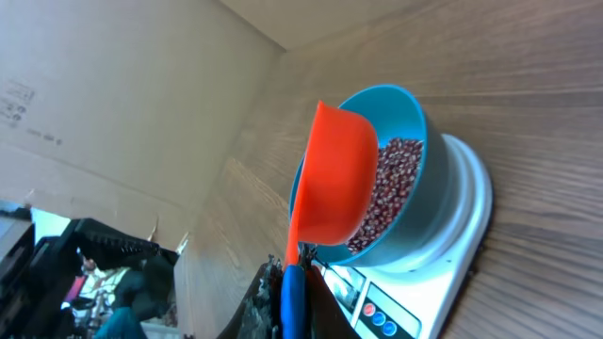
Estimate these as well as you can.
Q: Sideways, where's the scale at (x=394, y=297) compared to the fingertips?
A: Looks like 0.08 m to the right.
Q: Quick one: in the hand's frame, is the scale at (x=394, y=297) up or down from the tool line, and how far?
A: Shift 0.15 m down.
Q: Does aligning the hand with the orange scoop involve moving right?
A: yes
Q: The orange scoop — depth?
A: 0.11 m from the camera.
